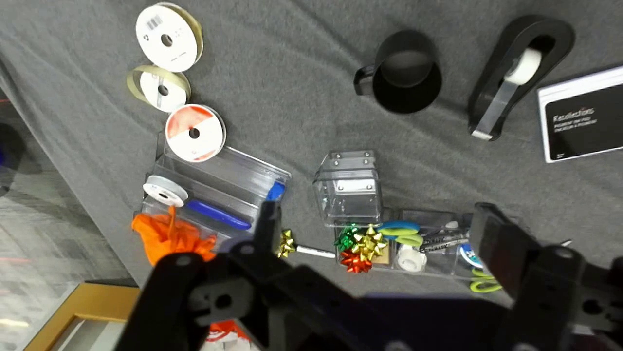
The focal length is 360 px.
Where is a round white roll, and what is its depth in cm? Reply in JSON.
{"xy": [411, 258], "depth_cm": 70.5}
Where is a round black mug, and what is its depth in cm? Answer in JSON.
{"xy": [408, 72], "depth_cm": 49.8}
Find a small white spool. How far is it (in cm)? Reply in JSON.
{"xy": [165, 189], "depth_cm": 68.2}
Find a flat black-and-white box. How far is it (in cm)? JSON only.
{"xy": [589, 117], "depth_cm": 50.3}
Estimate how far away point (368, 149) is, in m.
0.62
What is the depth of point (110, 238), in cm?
96.0
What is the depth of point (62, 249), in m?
2.58
